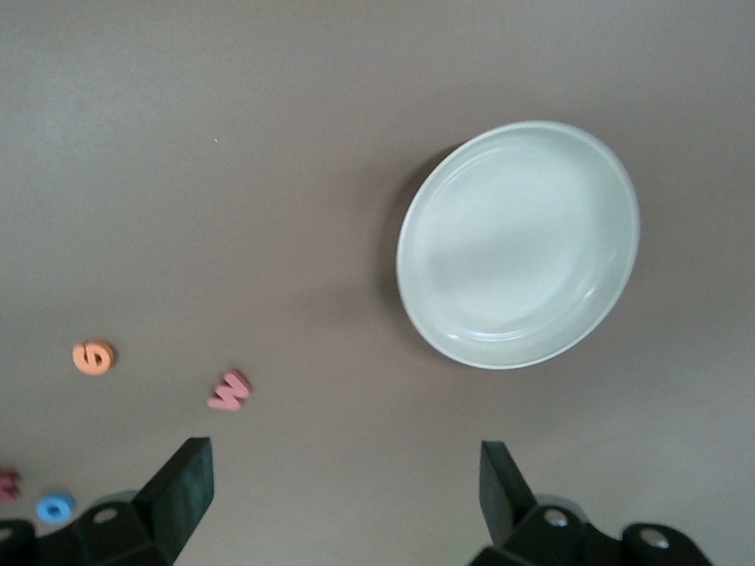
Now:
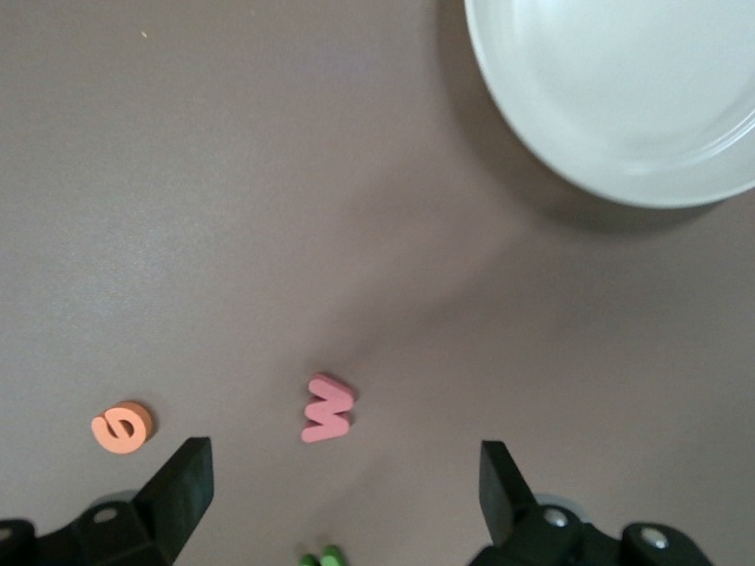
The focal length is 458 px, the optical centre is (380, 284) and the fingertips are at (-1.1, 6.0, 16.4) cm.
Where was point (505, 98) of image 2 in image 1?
[405, 278]
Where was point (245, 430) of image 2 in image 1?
[172, 386]
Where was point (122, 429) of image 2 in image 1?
[93, 359]
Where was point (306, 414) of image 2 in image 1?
[216, 390]
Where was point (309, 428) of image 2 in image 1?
[213, 399]
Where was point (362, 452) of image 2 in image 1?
[243, 425]
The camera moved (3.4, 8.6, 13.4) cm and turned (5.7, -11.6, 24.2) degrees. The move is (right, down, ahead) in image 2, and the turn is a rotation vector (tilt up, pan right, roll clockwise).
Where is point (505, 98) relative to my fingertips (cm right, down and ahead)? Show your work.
Same point in image 1: (405, 278)
Lens distortion: small
Without the rotation = (405, 278) rotated by (-5.7, 11.6, -24.2) degrees = (503, 293)
Disparity in y = 293 - 98 = 195 px
Pixels from centre = 293 - 284 = 9 px
Depth = (focal length · move down - pixels from centre · move ahead) / disparity = (458 · 8.6 - 9 · 13.4) / 195 = (3938.8 - 120.6) / 195 = 3818.2 / 195 = 19.6 cm
Right of the camera = (x - centre x) · depth / focal length = (505 - 380) · 19.6 / 458 = 5.3 cm
Down from the camera = (y - centre y) · depth / focal length = (98 - 284) · 19.6 / 458 = -8.0 cm
Offset = (right, down, depth) - fingertips = (5.3, -8.0, 19.6) - (-1.1, 6.0, 16.4) = (6.4, -14.0, 3.2) cm
Would closing now pinch that exact spot? no
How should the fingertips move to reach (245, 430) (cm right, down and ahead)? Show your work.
Same point in image 1: (172, 386)
Lens distortion: small
Without the rotation = (172, 386) rotated by (-5.7, 11.6, -24.2) degrees = (335, 483)
Disparity in x = 335 - 245 = 90 px
Pixels from centre = 335 - 380 = -45 px
Depth = (focal length · move right - pixels from centre · move ahead) / disparity = (458 · 3.4 - (-45) · 13.4) / 90 = (1557.2 - (-603)) / 90 = 2160.2 / 90 = 24.0 cm
Right of the camera = (x - centre x) · depth / focal length = (245 - 380) · 24.0 / 458 = -7.1 cm
Down from the camera = (y - centre y) · depth / focal length = (430 - 284) · 24.0 / 458 = 7.7 cm
Offset = (right, down, depth) - fingertips = (-7.1, 7.7, 24.0) - (-1.1, 6.0, 16.4) = (-6.0, 1.7, 7.6) cm
Would closing now pinch that exact spot? no
